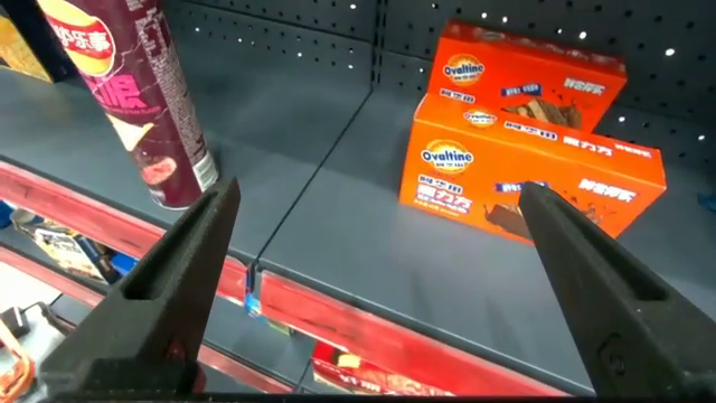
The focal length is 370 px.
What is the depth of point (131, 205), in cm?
33.8
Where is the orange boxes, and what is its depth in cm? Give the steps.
Pixel: (526, 168)
Endpoints: (408, 149), (642, 209)
Apparent size = sqrt((642 - 408)**2 + (209 - 149)**2) = 242 px
Actual size ~ 17.3 cm
Depth = focal length * actual size / apparent size = 370 * 17.3 / 242 = 26.5 cm
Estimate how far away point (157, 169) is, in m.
0.297
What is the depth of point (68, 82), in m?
0.456
